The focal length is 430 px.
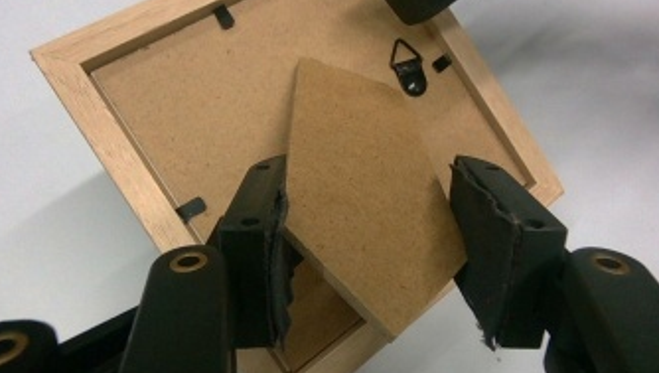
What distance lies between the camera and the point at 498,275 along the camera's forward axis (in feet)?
0.245

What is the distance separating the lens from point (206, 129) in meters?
0.112

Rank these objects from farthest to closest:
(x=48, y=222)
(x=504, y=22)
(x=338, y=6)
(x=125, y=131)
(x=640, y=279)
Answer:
(x=504, y=22) → (x=48, y=222) → (x=338, y=6) → (x=125, y=131) → (x=640, y=279)

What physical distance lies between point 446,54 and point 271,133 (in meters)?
0.073

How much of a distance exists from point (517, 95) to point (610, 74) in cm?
5.0

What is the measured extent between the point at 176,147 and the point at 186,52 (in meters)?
0.027

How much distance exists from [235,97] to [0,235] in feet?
0.447

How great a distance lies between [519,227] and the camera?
2.71 inches

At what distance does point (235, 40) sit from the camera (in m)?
0.121

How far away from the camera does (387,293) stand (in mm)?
73

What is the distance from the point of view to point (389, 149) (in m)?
0.102

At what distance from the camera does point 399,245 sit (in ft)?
0.266

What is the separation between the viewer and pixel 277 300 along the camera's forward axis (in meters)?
0.075

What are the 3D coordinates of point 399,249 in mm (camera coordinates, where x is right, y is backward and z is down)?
(13, -80, 12)

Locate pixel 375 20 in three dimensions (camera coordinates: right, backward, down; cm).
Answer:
(1.6, -14.5, -5.7)

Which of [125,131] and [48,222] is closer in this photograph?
[125,131]

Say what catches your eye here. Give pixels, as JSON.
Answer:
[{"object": "metal hanger", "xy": [409, 64]}]

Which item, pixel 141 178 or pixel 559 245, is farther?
pixel 141 178
